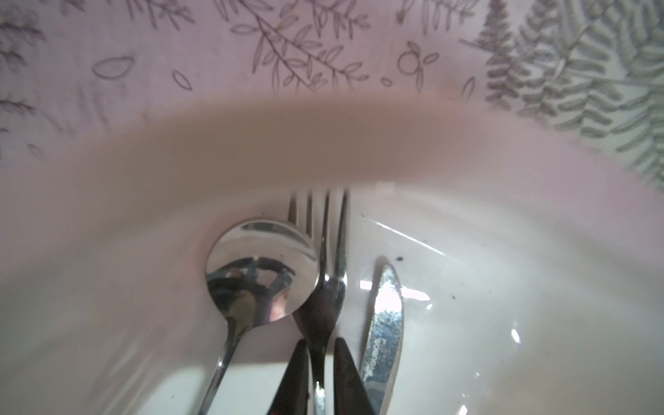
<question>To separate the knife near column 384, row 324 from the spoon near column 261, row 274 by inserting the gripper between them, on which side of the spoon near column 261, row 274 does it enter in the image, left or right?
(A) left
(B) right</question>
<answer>(B)</answer>
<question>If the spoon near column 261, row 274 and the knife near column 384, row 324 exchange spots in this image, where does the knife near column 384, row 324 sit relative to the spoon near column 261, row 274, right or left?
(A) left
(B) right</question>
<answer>(A)</answer>
